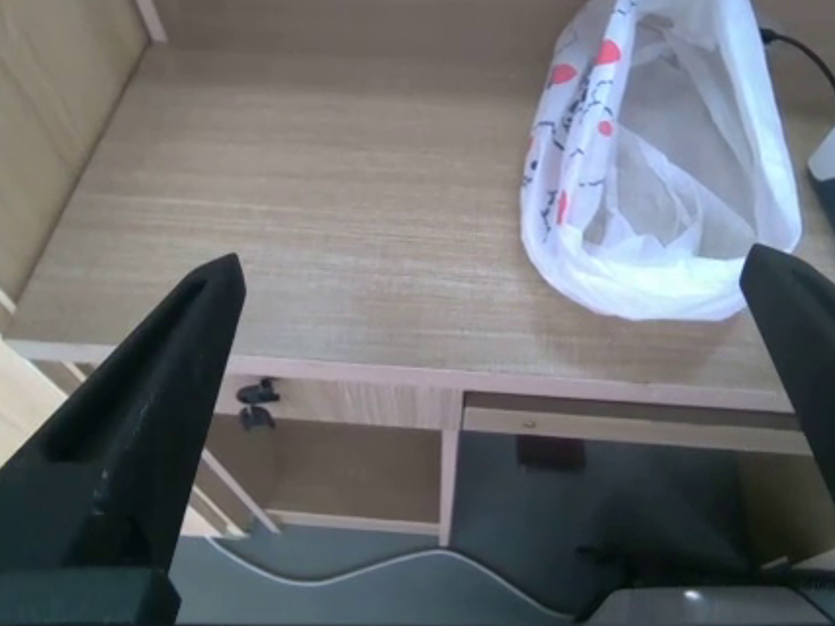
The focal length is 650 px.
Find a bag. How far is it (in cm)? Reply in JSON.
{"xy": [658, 182], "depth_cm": 50.7}
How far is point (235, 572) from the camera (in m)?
1.036
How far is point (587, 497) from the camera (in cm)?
109.0
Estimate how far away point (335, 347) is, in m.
0.437
